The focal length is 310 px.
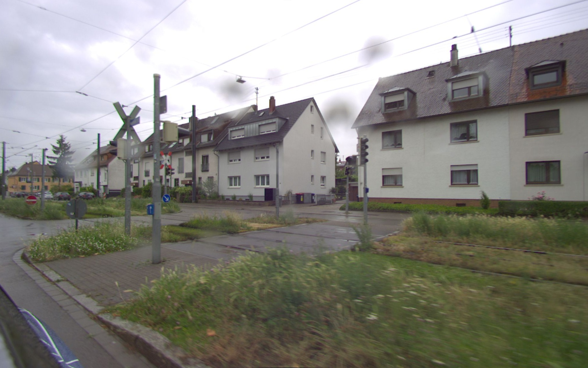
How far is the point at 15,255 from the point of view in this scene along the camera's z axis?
732cm

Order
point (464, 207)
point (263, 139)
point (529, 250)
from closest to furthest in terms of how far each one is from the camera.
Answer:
1. point (529, 250)
2. point (464, 207)
3. point (263, 139)

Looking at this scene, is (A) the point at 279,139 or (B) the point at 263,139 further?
(B) the point at 263,139

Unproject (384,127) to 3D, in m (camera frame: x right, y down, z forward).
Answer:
(7.26, -4.15, 23.41)

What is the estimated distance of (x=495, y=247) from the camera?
788cm

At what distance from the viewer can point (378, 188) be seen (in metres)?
23.6

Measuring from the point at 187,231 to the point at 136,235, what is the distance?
1955mm

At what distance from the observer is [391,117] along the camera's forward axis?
75.1 feet

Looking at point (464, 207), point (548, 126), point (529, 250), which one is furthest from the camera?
point (464, 207)

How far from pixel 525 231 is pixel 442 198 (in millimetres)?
12948

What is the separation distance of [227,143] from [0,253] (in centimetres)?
2953

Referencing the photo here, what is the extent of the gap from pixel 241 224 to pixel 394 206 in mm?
12622

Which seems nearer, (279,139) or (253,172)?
(279,139)

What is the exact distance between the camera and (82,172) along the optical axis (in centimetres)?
6869

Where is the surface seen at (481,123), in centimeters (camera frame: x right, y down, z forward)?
(1209, -362, 1925)

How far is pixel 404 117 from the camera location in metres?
22.1

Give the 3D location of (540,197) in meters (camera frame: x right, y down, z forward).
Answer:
(13.41, 0.73, 16.30)

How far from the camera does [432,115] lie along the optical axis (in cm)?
2063

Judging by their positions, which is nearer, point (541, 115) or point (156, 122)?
point (156, 122)

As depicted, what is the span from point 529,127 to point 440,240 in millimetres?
13667

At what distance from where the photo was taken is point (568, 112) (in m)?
16.6

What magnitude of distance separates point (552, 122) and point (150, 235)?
21.1 meters

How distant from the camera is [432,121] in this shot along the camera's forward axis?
21.1m
